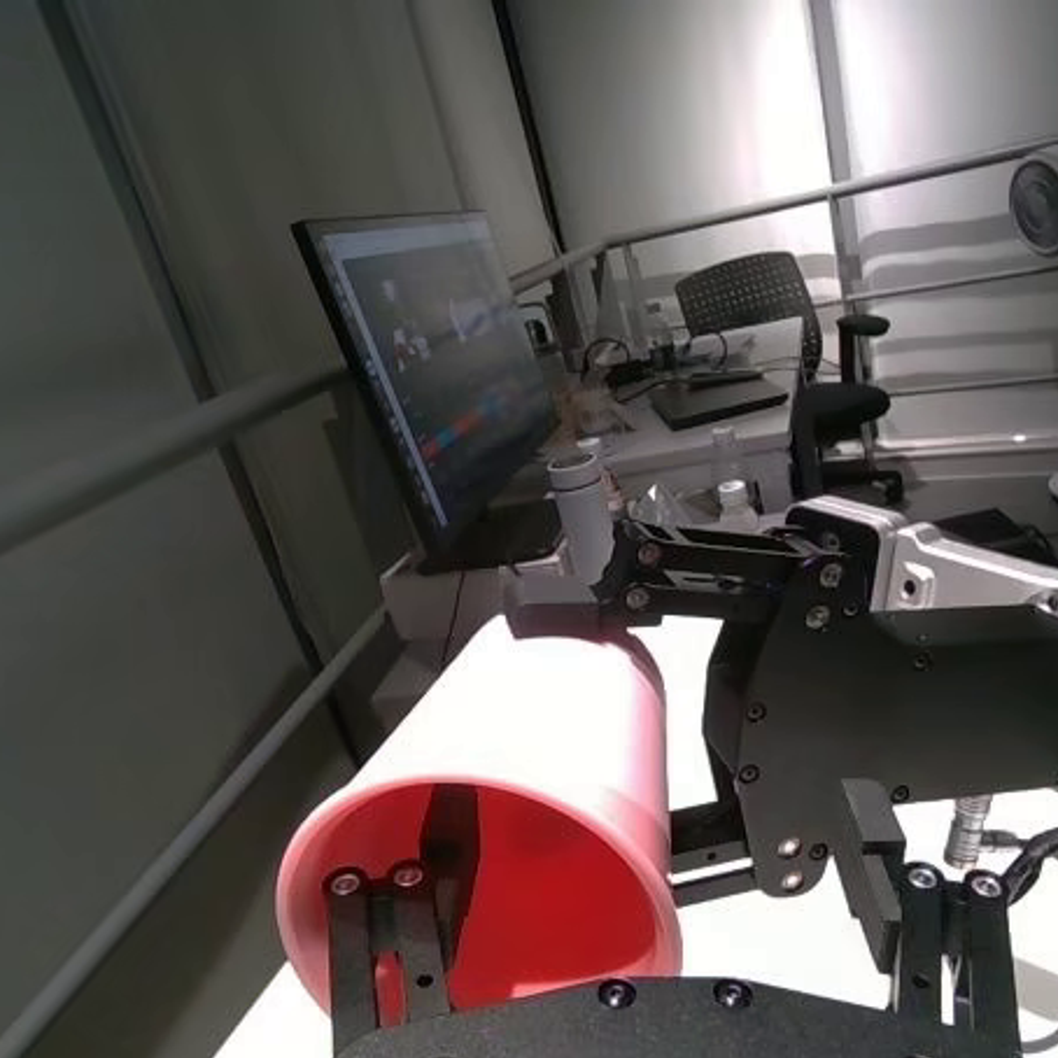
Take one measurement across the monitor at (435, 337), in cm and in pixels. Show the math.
Physical span ≈ 36.6 cm
Opposite edges: (386, 217), (498, 491)
Span in the image = √((498 − 386)² + (491 − 217)²) = 296 px
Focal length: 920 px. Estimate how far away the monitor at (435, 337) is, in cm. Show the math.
Depth = focal length × physical span / span in the image = 920 × 36.6 / 296 = 113.8 cm
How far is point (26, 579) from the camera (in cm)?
94.5
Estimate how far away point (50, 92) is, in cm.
109.5
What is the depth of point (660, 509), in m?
1.216
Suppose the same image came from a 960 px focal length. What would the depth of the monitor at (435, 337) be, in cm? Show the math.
Depth = focal length × physical span / span in the image = 960 × 36.6 / 296 = 118.7 cm
